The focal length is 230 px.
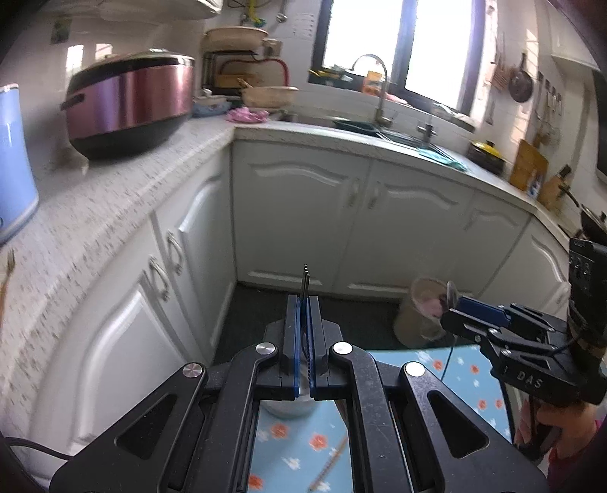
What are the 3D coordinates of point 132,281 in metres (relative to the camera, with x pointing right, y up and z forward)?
(-0.256, -0.051, 0.289)

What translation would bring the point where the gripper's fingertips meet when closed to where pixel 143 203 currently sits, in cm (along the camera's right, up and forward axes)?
(-21.9, 9.7, 13.9)

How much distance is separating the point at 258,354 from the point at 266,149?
70.8 centimetres

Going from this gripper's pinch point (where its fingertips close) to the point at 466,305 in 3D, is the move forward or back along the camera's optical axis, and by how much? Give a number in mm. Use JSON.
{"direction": "forward", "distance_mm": 46}

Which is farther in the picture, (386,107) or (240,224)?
(386,107)

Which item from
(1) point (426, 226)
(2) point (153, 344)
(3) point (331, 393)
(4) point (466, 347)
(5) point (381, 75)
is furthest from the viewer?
(5) point (381, 75)

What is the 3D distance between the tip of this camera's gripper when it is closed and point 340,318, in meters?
0.996

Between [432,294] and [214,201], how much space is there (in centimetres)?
100.3

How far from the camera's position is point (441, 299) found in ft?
3.111

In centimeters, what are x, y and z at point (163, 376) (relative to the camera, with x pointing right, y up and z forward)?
(-28.8, -27.2, 37.8)

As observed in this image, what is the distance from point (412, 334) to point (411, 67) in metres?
1.457

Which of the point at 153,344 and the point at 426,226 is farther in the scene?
the point at 426,226

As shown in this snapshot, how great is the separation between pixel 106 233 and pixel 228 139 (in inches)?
19.13

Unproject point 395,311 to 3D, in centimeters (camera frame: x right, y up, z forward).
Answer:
(50.0, -33.4, 112.3)

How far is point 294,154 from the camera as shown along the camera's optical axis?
69.4 cm

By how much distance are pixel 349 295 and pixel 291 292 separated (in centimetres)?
28.3

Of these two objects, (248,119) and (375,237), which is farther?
(375,237)

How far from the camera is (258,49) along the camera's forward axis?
849mm

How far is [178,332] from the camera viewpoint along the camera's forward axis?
0.471 meters

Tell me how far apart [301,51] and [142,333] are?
4.258ft

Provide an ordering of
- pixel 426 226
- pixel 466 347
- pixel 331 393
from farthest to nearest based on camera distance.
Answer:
pixel 426 226, pixel 466 347, pixel 331 393

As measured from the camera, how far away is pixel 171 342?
1.403 feet

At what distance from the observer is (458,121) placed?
1.028 m

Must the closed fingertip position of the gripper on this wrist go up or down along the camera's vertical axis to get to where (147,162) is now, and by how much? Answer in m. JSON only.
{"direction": "up", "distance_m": 0.196}

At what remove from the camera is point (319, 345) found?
8.3 centimetres

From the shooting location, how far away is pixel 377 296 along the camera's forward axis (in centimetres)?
109.0

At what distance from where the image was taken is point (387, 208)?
0.794m
